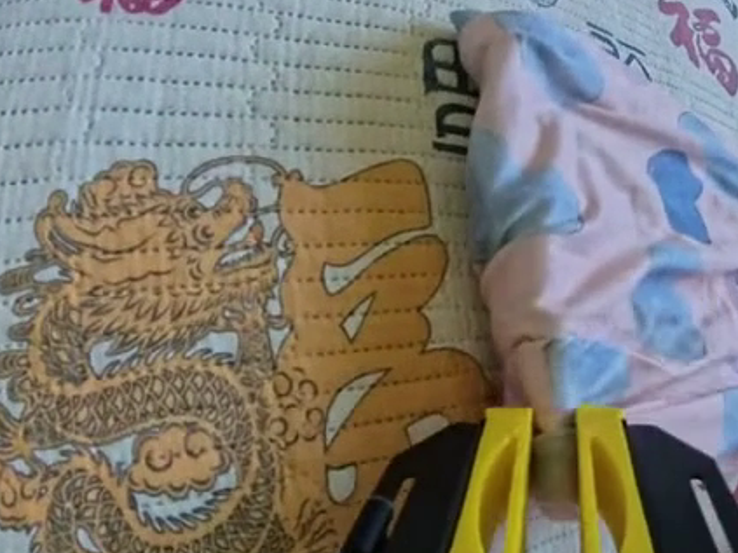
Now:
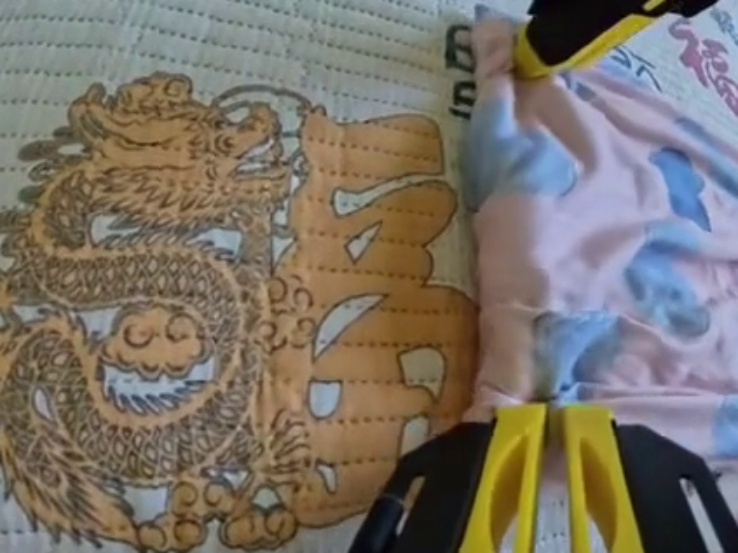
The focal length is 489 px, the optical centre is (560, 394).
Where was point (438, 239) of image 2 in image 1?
[433, 300]
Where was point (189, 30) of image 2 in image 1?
[142, 102]
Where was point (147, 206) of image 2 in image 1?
[139, 323]
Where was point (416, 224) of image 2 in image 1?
[409, 287]
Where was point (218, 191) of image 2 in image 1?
[206, 290]
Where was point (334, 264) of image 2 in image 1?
[332, 346]
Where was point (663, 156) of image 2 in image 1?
[659, 161]
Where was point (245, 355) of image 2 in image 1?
[262, 455]
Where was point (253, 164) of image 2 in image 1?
[236, 253]
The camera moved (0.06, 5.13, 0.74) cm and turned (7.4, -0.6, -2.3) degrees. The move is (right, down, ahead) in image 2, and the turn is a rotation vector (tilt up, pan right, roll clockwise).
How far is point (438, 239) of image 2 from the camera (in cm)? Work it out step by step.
In image 1: (433, 300)
Lens distortion: small
Without the rotation = (433, 300) rotated by (-7.4, 0.6, 2.3) degrees = (443, 360)
Disparity in y = 360 − 239 = 121 px
Pixels from centre = 360 − 394 = -34 px
Depth = (focal length × move down − pixels from centre × move ahead) / disparity = (489 × 5.13 − (-34) × 0.74) / 121 = (2508.57 − (-25.16)) / 121 = 2533.73 / 121 = 20.9 cm
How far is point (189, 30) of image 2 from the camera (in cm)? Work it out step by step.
In image 1: (142, 102)
Lens distortion: too large to triangulate
Estimated depth ≈ 13.5 cm
